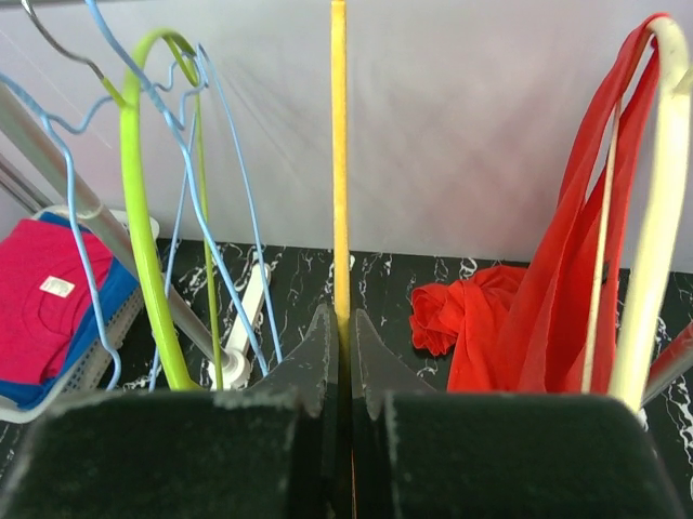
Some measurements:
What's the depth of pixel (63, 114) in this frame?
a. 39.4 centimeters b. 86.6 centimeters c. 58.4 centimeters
c
